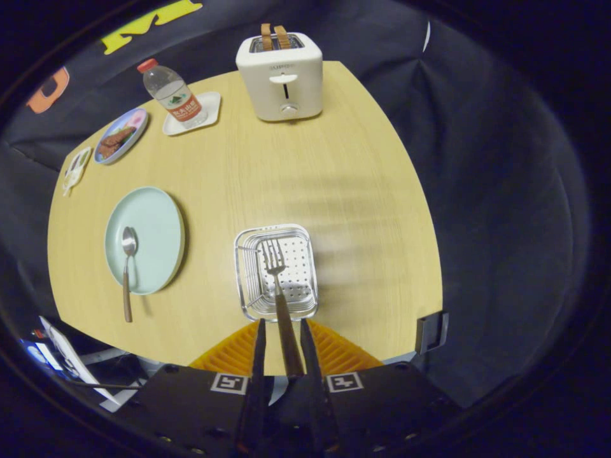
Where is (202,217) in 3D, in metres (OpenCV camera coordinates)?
(-0.162, -0.021, 0.297)

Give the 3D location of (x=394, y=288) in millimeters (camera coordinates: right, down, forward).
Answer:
(135, 99, 272)

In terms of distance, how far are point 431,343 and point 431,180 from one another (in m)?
0.388

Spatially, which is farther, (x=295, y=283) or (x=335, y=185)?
(x=335, y=185)

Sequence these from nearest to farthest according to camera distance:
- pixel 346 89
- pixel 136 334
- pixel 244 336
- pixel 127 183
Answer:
pixel 244 336 < pixel 136 334 < pixel 127 183 < pixel 346 89

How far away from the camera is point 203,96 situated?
357mm

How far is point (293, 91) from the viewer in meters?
0.243

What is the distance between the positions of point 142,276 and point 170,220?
0.130 metres

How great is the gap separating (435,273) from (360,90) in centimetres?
47.3

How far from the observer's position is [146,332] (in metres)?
0.246

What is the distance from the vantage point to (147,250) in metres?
0.277

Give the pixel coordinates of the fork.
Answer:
[277,286]

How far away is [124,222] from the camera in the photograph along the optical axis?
28.2 centimetres

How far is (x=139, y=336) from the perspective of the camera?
0.797 ft

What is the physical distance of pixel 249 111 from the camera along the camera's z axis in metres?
0.345

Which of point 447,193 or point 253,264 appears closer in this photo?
point 253,264

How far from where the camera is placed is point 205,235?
0.290 m

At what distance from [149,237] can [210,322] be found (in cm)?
19.8
